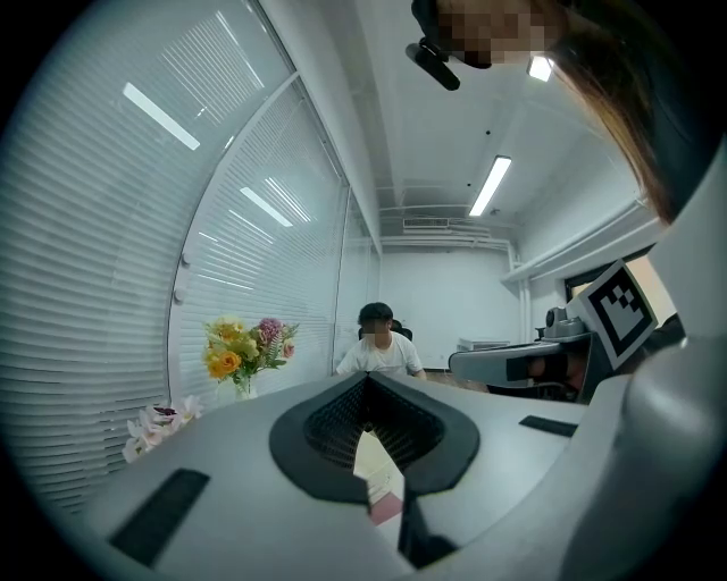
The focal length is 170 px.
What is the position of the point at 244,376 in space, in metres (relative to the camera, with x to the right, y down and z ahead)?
(-0.272, 0.195, 0.317)

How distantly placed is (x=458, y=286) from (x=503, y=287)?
113.5 centimetres

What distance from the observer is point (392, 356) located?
1180mm

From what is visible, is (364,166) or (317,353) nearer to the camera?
(317,353)

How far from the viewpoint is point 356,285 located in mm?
1924

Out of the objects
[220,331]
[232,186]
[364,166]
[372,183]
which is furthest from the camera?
[372,183]

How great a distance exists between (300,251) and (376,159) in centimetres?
225.1

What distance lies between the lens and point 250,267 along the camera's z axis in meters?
0.56

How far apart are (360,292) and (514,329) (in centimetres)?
363.5

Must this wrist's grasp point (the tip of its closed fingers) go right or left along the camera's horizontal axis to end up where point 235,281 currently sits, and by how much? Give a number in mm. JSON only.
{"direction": "left", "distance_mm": 443}

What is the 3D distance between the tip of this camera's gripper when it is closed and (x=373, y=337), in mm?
1081

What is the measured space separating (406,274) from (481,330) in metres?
2.05

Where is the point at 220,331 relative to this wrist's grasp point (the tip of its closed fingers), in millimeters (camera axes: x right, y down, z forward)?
(-325, 39, 197)

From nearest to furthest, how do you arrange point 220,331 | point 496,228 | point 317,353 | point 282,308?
point 220,331, point 282,308, point 317,353, point 496,228

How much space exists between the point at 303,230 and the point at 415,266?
120.20 inches

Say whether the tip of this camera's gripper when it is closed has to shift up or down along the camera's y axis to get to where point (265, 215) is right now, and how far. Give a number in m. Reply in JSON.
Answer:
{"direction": "up", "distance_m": 0.361}

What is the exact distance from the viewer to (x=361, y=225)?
214.6cm

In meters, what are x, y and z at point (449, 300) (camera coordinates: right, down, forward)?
(1.777, 0.209, 3.402)

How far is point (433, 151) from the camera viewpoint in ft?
6.31

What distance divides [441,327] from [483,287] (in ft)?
4.27

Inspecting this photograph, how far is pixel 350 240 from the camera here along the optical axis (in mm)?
1691

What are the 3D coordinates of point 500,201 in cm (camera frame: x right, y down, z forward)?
(252.8, -166.7, 250.0)

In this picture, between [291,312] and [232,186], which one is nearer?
[232,186]

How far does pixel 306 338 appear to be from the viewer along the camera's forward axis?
951 mm

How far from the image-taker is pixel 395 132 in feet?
5.58

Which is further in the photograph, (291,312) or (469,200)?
(469,200)

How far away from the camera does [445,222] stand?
10.008 feet
